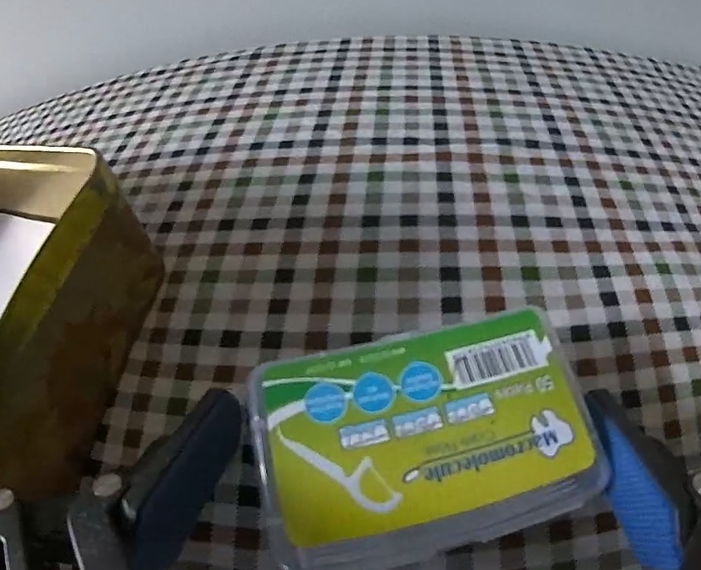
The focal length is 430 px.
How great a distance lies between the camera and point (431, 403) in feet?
0.297

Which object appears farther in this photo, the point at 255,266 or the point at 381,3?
the point at 381,3

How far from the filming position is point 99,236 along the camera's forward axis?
0.113 metres

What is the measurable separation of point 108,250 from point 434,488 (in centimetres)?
11.1

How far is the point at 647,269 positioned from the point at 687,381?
47 millimetres

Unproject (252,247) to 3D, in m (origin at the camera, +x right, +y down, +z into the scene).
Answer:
(-0.036, -0.013, 0.155)

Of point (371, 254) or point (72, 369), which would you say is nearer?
point (72, 369)

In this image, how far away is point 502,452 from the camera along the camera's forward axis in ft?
0.269

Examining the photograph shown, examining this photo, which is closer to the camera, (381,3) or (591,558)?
(591,558)

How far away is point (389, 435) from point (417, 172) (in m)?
0.114

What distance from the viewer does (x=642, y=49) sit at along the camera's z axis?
0.233m

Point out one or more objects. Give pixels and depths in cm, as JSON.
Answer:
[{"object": "checked tablecloth", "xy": [419, 188], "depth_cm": 16.4}, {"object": "flat floss-pick box", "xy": [430, 441], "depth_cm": 8.6}, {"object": "open gold tin", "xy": [46, 321], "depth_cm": 9.6}]

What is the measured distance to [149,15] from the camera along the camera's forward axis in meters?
0.240

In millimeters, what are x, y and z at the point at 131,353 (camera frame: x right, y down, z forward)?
(-76, 24, 135)

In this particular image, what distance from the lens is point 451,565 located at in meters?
0.091

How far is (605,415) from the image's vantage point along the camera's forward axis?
0.084 metres

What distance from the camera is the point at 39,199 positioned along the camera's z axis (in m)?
0.150

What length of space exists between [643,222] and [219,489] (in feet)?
0.594
